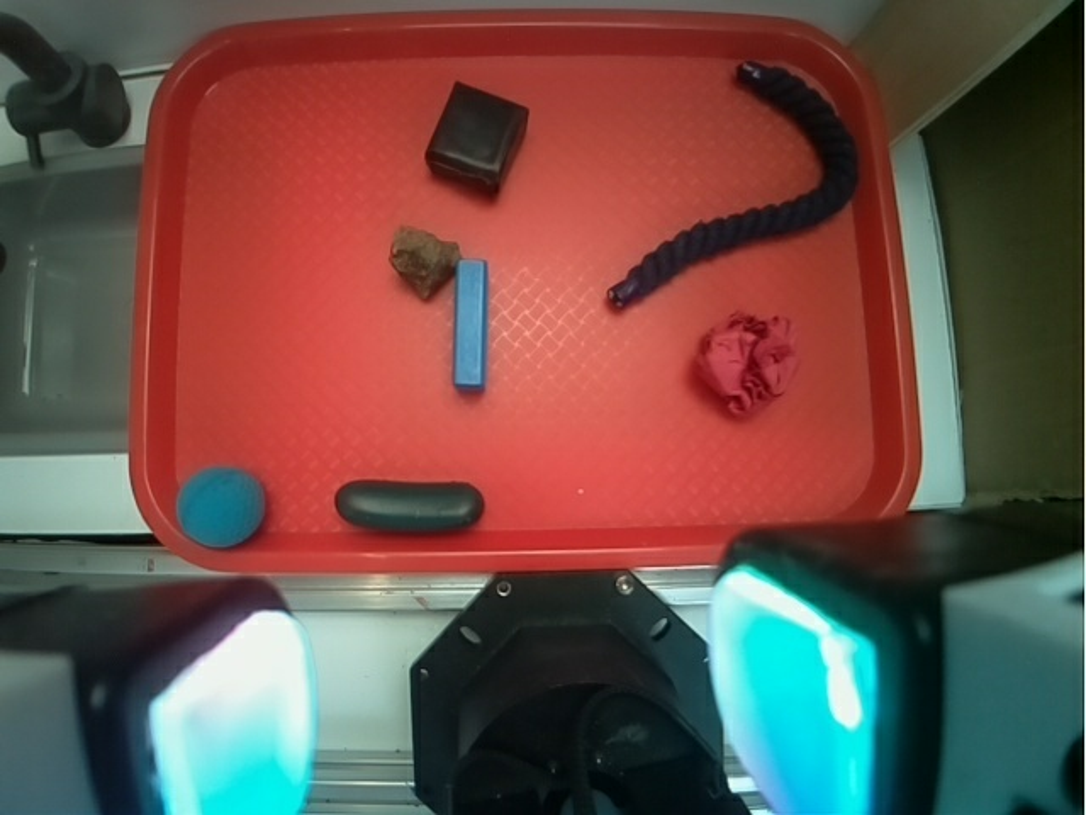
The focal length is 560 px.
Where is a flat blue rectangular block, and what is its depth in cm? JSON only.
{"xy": [470, 325], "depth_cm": 28.4}
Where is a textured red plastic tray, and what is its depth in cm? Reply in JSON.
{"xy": [304, 202], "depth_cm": 31.6}
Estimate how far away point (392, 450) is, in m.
0.303
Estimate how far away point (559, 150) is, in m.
0.322
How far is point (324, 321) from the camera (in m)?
0.310
